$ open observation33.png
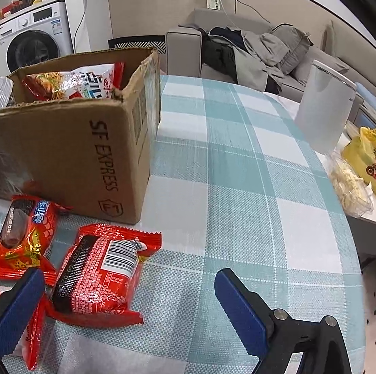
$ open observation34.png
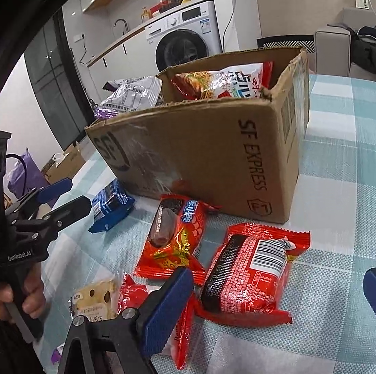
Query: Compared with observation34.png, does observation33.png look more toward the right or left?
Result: Right.
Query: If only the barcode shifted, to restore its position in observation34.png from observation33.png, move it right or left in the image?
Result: Right.
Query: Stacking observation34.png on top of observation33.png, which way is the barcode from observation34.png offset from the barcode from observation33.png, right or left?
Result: Right.
